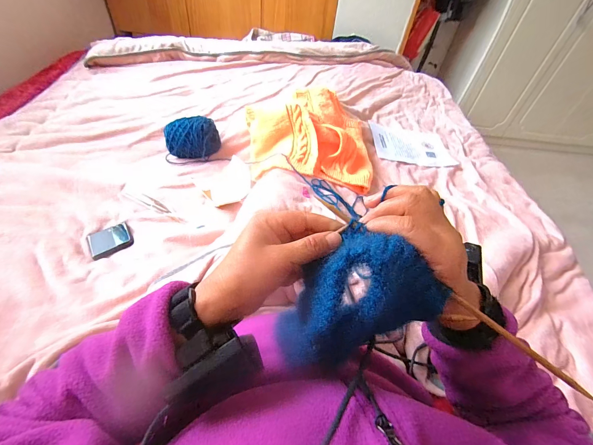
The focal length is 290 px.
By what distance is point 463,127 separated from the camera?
3.903 ft

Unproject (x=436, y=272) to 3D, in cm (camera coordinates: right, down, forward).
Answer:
(10.6, 3.8, 22.1)

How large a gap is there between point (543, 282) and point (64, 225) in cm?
112.6

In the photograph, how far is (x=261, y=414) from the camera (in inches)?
8.51

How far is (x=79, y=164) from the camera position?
31.32 inches

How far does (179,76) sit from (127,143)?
0.434 meters

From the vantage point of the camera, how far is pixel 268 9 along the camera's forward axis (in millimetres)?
1559

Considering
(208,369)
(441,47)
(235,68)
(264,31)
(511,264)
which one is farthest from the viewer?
(441,47)

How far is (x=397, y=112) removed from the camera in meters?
1.182

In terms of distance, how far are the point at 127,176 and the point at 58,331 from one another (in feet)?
1.376

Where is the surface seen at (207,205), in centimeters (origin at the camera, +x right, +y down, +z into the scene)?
(-22.9, -4.4, 74.9)

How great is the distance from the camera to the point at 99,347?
24.1cm

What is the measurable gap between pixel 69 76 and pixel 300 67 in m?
0.950

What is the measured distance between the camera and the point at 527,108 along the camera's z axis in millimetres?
1863

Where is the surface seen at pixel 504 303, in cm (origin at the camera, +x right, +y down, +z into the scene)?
(43.1, 16.7, 60.5)

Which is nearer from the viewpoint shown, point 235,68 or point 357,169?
point 357,169

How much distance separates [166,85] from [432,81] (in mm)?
1261

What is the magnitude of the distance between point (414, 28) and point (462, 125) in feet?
2.908

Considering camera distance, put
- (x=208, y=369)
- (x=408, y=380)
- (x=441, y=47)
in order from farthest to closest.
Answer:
(x=441, y=47)
(x=408, y=380)
(x=208, y=369)

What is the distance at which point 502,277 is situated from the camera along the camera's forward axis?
0.611 metres

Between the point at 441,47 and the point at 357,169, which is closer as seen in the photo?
the point at 357,169

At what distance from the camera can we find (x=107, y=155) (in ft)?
2.800

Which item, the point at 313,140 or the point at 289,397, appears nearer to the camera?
the point at 289,397
